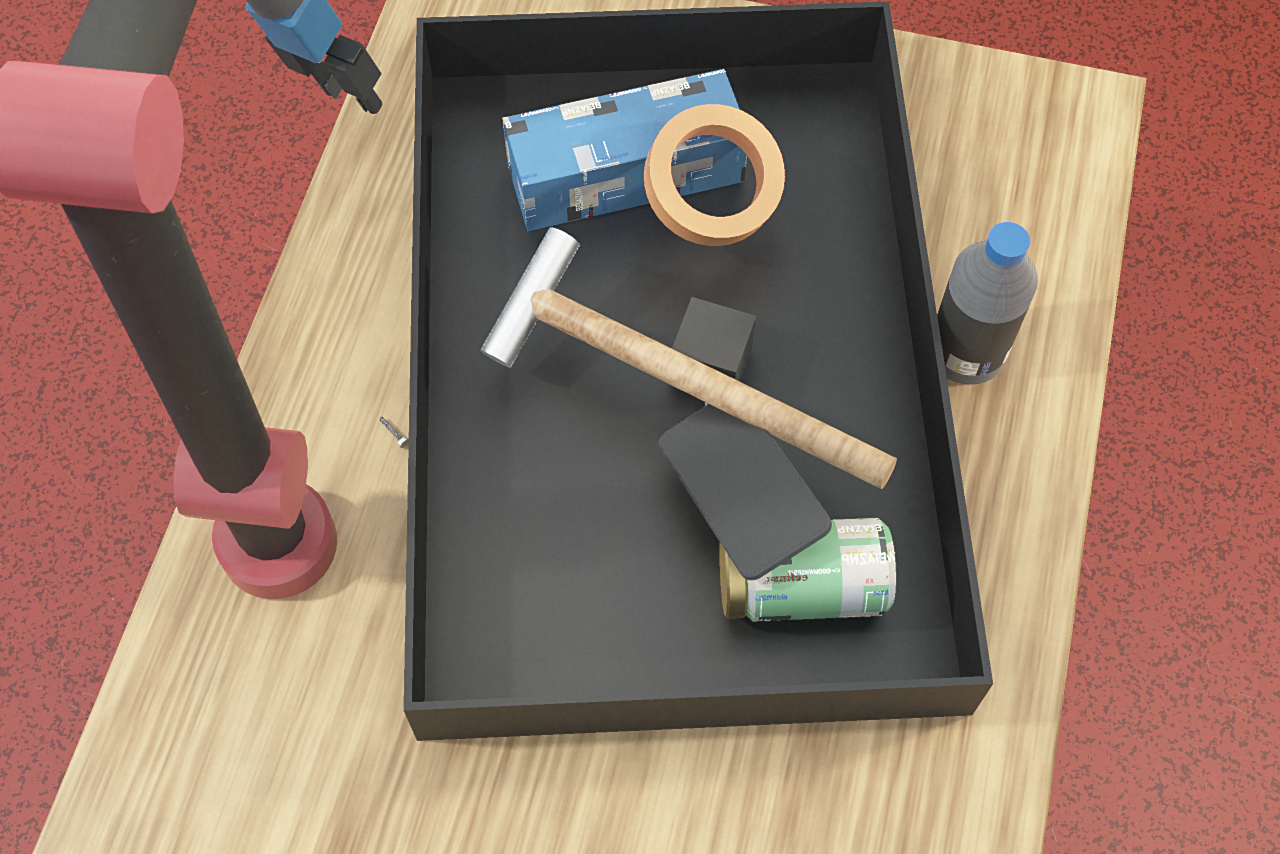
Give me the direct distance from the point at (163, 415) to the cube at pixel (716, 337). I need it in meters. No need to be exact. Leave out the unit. 1.2
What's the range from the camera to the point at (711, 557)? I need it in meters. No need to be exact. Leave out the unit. 1.2
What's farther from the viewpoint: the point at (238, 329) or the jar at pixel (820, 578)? point at (238, 329)
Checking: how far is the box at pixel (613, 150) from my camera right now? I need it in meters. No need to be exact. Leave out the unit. 1.3
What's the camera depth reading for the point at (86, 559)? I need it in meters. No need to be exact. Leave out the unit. 2.1
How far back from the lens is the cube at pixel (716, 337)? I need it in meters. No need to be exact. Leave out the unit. 1.2
